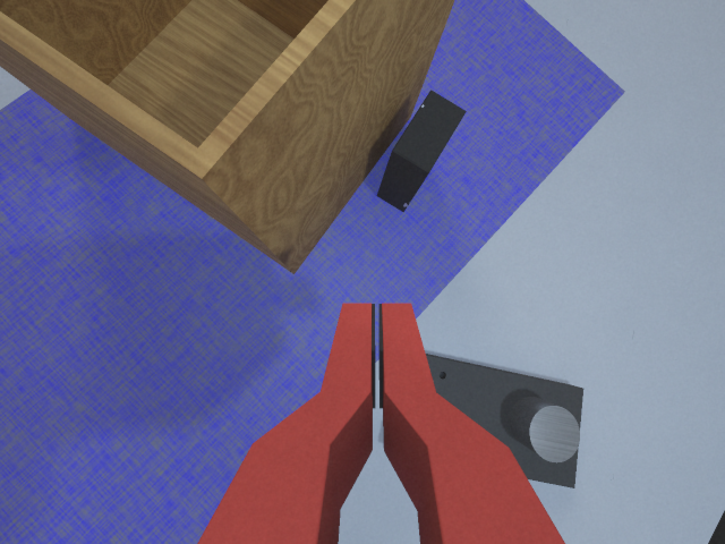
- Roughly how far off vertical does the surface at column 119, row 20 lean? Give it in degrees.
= 0
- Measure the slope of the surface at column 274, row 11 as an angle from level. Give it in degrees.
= 90
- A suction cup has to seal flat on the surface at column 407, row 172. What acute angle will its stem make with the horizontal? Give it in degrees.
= 0
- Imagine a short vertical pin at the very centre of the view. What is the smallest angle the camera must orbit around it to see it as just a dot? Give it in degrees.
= 10
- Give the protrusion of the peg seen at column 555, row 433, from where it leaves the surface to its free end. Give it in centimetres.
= 2.0
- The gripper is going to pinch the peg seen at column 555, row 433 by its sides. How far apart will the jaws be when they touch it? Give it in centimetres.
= 3.0
